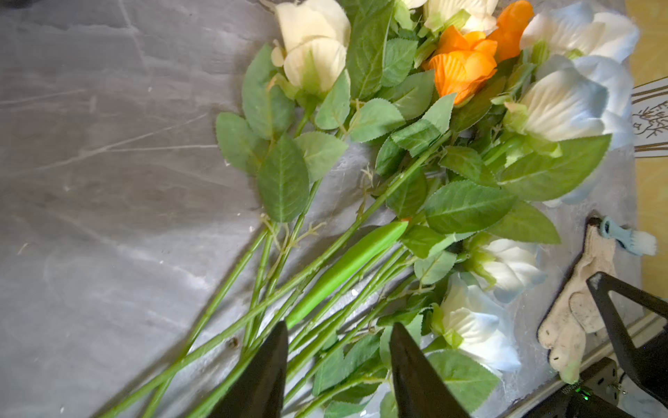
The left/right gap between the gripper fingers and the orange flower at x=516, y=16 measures 167 mm to the right.
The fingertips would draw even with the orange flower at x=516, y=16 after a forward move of 202 mm.
